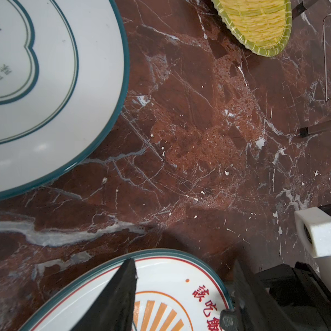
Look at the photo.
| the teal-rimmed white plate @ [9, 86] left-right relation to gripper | left |
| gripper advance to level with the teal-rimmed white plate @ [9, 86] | 7.6 centimeters |
